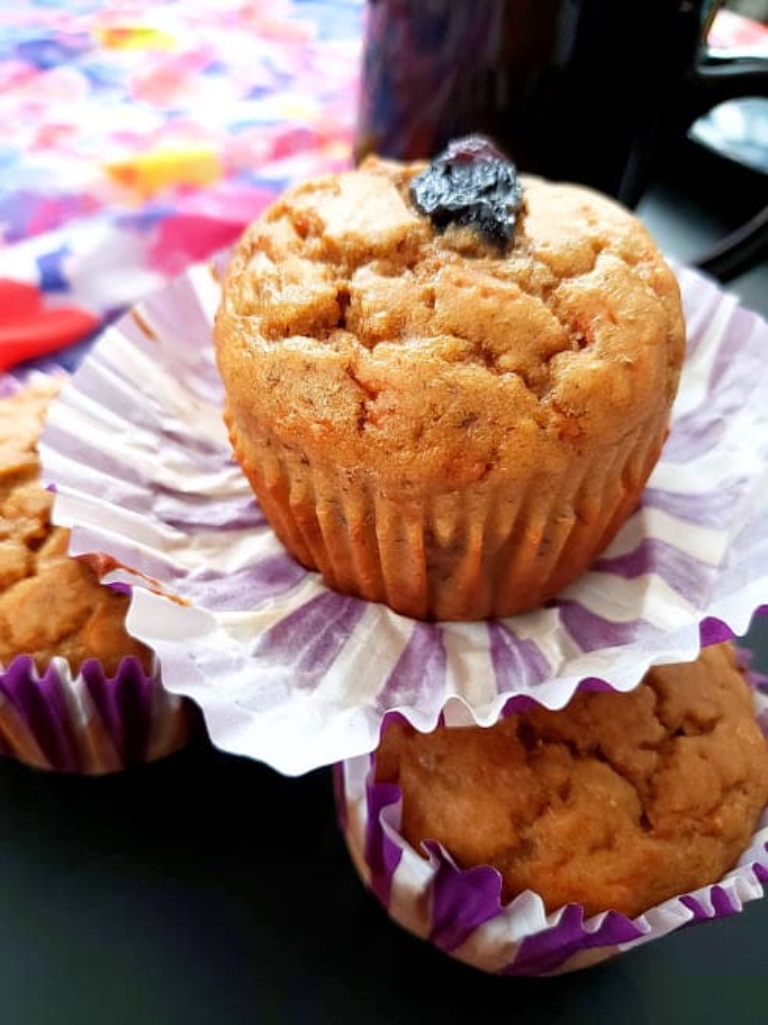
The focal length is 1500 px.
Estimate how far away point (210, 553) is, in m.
0.235
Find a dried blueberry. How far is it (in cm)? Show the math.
Position in the image: (471, 190)
Edges: (427, 168), (518, 212)
Apparent span = √((518 − 427)² + (212 − 168)²) = 101 px
Actual span ≈ 1.5 cm
Distance = focal length × actual span / apparent span = 1500 × 1.5 / 101 = 22.3 cm
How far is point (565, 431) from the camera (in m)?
0.203
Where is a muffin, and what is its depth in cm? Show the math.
Position in the image: (449, 379)
Edges: (322, 177), (567, 581)
Apparent span = √((567 − 322)² + (581 − 177)²) = 472 px
Actual span ≈ 6.7 cm
Distance = focal length × actual span / apparent span = 1500 × 6.7 / 472 = 21.3 cm
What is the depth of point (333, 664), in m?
0.217
